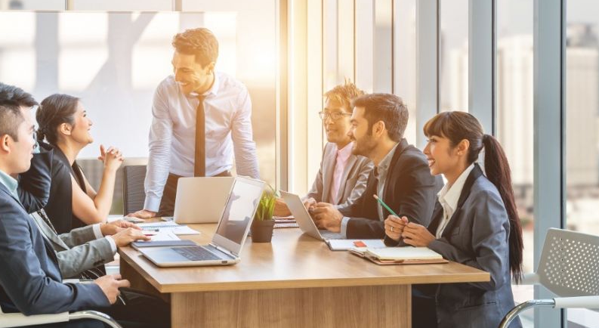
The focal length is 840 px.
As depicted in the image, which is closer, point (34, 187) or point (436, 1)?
point (34, 187)

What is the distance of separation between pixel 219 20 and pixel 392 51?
210 centimetres

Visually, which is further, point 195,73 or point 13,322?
point 195,73

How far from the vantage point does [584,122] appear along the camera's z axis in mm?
3921

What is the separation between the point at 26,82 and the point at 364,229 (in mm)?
4362

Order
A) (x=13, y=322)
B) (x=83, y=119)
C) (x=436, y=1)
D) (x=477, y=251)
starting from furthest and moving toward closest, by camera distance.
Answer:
(x=436, y=1), (x=83, y=119), (x=477, y=251), (x=13, y=322)

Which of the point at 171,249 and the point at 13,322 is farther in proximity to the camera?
the point at 171,249

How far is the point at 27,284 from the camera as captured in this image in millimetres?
2482

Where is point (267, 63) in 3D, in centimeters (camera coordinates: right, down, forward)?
(-31, -97, 817)

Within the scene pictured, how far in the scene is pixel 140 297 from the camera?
3.36m

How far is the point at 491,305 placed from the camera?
9.41 ft

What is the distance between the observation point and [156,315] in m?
3.28

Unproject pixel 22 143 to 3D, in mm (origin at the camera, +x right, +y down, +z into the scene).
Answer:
(-917, -69, 2790)

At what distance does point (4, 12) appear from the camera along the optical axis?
7188 millimetres

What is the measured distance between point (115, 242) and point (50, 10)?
4366 mm

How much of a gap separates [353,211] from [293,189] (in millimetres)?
3833

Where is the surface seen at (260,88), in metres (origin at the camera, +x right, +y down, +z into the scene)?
(-0.38, -0.72, 8.13)

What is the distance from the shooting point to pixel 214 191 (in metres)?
4.50

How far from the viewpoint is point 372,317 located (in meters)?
2.84

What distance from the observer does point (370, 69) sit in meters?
6.23

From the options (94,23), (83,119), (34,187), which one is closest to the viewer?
(34,187)

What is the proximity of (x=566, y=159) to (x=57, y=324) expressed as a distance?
259 centimetres

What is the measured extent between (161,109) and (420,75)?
6.05 feet
